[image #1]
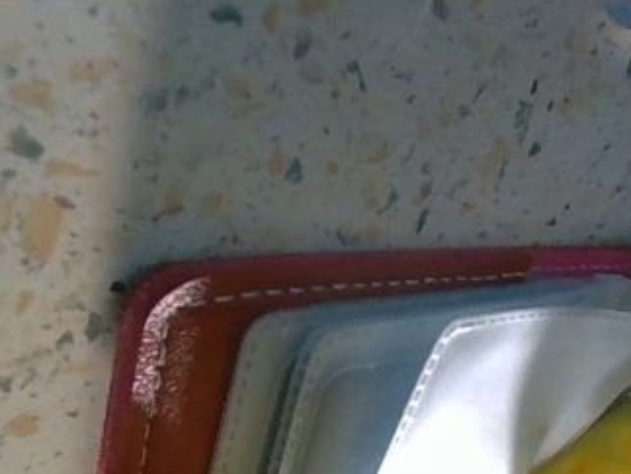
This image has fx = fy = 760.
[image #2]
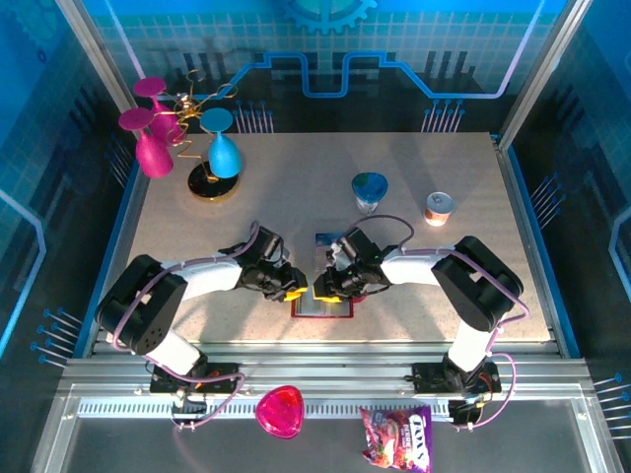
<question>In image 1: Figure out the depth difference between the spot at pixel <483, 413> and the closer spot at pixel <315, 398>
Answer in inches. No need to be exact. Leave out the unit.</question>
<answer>1</answer>
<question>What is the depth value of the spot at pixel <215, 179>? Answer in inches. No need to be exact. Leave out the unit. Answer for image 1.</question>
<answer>3</answer>
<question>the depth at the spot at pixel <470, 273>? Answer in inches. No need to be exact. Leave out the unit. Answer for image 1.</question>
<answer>4</answer>
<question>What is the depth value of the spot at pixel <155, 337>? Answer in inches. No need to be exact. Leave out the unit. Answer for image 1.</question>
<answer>3</answer>
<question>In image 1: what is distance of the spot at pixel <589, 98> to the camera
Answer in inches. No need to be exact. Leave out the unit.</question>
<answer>4</answer>
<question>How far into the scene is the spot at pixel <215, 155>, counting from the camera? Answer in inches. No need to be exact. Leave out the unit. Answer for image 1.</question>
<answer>3</answer>
